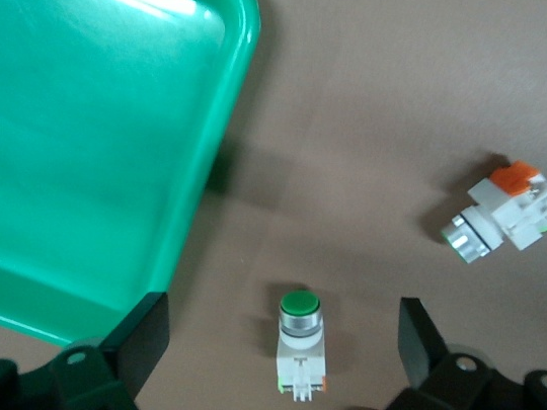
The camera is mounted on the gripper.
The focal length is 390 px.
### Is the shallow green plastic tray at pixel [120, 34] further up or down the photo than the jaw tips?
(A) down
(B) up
(B)

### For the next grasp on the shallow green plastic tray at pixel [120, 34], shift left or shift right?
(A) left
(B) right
(A)

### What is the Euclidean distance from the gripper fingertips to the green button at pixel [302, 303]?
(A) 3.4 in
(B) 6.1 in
(A)

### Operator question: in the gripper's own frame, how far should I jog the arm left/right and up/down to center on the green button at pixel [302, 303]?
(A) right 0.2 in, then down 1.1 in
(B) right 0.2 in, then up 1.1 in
(A)

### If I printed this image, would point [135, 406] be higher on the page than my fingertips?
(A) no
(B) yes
(A)

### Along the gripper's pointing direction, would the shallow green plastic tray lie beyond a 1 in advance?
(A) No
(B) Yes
(B)

